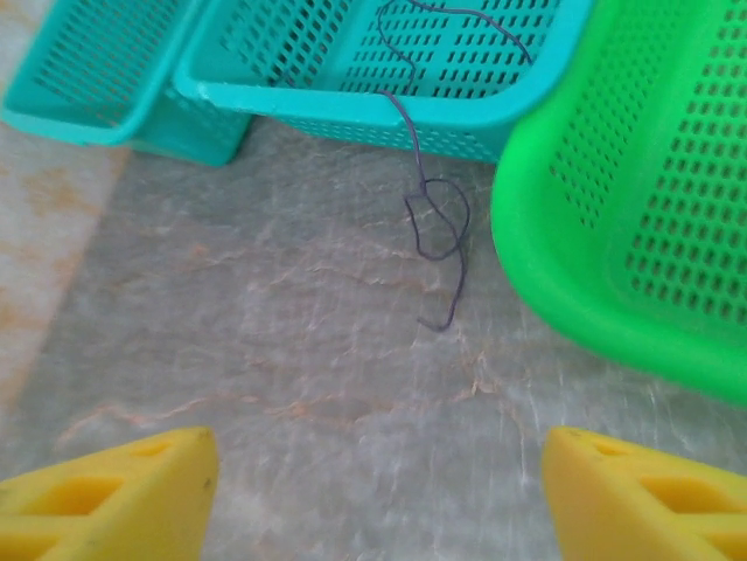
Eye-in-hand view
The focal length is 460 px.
Swinging the camera to the left, is the bright green perforated plastic basket seen at 621,192 lost from view earlier or later than the middle of the current shot? Answer in JSON.
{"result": "earlier"}
If the teal basket seen at 250,47 were dragged vertically to the bottom of the photo, would the bottom-right quarter contain it? Answer in JSON.
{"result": "no"}
If the gripper is at the image centre, which way, left or right, must it move in the image to get away from the teal basket seen at 250,47? Answer in JSON.
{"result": "right"}
Where, left or right, would the bright green perforated plastic basket seen at 621,192 be in a left-right mirrored copy of the picture? Answer in JSON.
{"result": "left"}
